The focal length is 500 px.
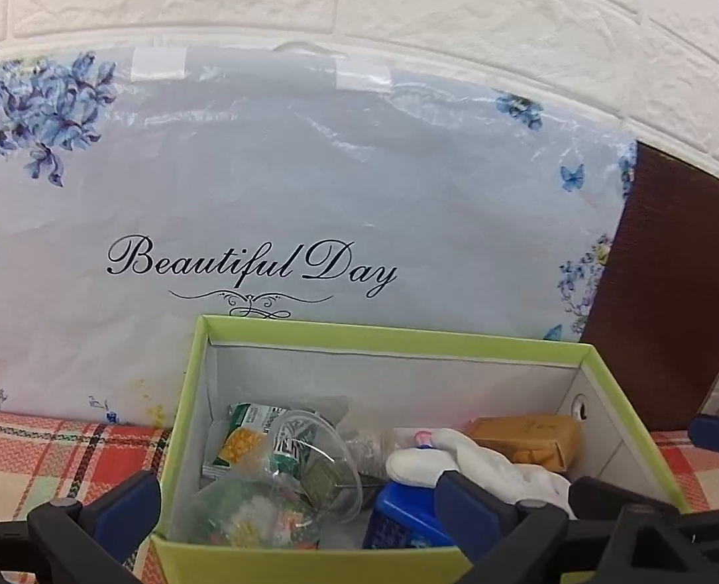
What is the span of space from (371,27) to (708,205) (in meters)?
0.28

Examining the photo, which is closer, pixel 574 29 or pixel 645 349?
pixel 574 29

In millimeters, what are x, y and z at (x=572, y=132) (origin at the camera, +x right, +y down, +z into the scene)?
(133, -100, 274)

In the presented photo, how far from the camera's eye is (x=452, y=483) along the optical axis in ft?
0.42

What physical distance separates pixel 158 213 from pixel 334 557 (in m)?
0.20

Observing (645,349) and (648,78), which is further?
(645,349)

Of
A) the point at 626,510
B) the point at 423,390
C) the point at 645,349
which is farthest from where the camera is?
the point at 645,349

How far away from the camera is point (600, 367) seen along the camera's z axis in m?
0.32

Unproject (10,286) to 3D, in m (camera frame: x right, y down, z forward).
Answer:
(-0.223, -0.010, 0.261)

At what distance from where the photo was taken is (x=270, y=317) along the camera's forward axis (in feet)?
1.00

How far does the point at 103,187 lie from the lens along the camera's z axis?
0.25 metres

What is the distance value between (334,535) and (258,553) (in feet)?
0.30

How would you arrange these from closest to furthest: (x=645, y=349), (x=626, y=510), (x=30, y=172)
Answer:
(x=626, y=510), (x=30, y=172), (x=645, y=349)

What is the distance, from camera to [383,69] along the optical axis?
0.25 metres

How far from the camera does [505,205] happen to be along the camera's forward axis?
0.950ft

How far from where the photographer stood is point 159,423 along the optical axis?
0.33 metres

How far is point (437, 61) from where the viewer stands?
266 mm

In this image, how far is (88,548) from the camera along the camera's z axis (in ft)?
0.22

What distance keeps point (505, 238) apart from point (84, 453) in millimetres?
314

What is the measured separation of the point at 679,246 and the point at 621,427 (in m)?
0.15

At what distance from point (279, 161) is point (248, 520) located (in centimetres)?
20.0

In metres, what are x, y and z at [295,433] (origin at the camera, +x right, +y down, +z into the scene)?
(-0.039, 0.087, 0.293)

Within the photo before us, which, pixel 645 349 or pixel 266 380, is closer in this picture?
pixel 266 380
